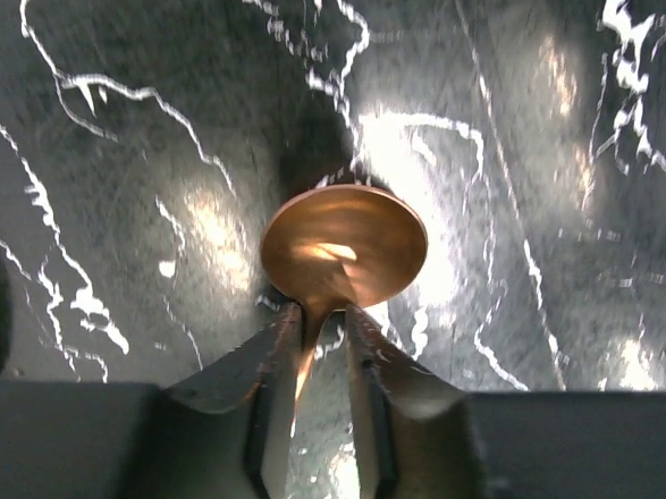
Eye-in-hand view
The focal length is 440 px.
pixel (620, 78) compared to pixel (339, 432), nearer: pixel (620, 78)
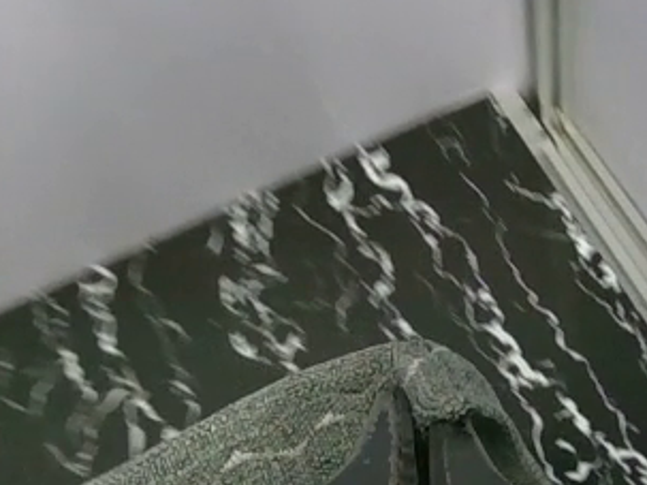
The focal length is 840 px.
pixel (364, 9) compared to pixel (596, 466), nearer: pixel (596, 466)
